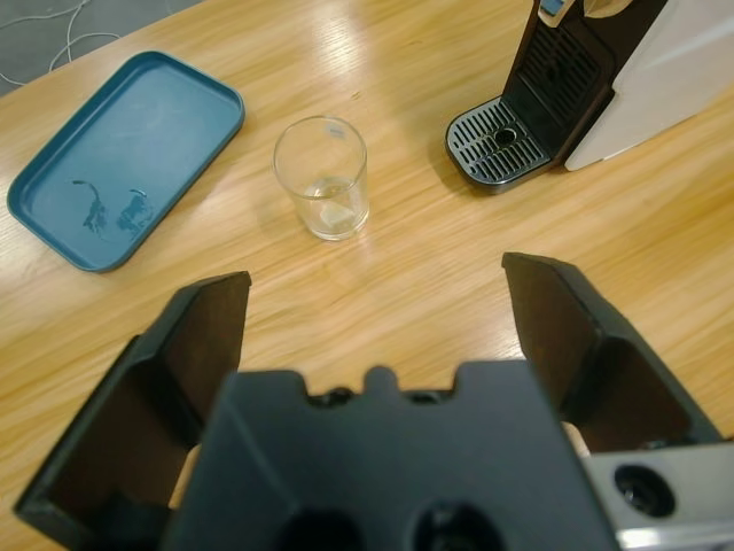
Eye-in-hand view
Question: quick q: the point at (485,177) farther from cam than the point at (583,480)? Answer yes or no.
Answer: Yes

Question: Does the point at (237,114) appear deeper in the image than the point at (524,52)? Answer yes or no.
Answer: Yes

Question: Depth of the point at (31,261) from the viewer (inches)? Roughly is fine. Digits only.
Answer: 13

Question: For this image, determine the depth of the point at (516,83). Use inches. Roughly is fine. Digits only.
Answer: 12

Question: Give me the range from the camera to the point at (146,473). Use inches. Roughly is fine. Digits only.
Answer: 3

